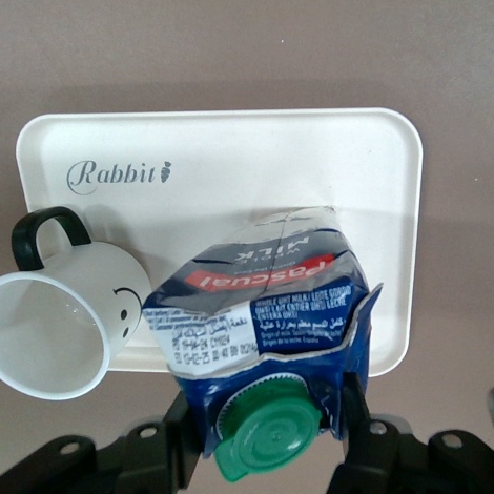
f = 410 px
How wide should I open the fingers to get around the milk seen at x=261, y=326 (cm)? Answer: About 7.7 cm
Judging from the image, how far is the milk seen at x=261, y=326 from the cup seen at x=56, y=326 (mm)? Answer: About 265 mm
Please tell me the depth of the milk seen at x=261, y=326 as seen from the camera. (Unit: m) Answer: About 0.123 m
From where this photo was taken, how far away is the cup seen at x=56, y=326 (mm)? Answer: About 315 mm
